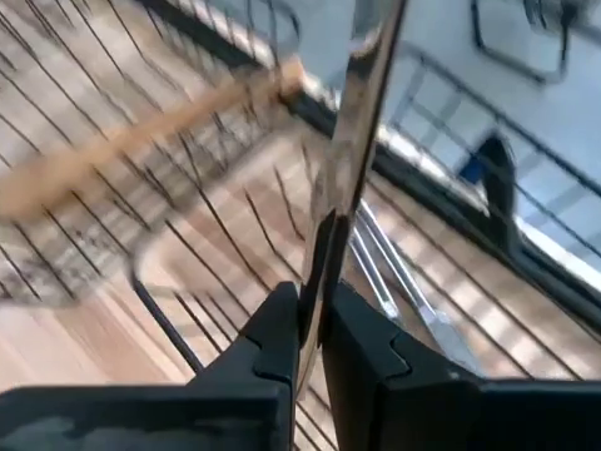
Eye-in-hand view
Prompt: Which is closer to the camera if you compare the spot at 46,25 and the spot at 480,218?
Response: spot at 480,218

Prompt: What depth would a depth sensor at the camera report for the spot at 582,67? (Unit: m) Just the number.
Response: 1.429

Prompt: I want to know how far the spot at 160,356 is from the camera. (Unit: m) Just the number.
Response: 0.314

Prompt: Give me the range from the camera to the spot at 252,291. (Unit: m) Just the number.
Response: 0.330

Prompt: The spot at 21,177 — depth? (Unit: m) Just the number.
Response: 0.345

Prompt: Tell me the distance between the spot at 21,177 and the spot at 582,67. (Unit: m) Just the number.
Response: 1.697

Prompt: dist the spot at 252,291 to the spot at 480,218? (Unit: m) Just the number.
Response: 0.190

